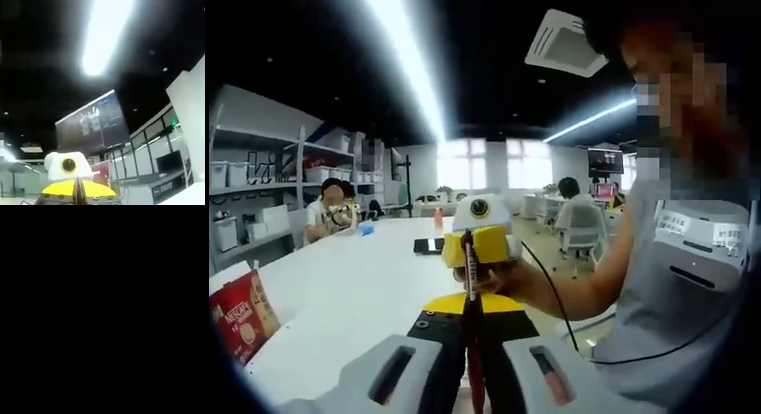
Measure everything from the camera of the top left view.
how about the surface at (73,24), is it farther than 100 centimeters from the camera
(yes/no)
Yes
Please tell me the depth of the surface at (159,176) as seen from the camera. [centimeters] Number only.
216.1
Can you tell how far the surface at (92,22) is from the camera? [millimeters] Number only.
1515
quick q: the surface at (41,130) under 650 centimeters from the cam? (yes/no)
Yes
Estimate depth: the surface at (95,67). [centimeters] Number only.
199.6
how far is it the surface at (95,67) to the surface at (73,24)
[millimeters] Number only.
731
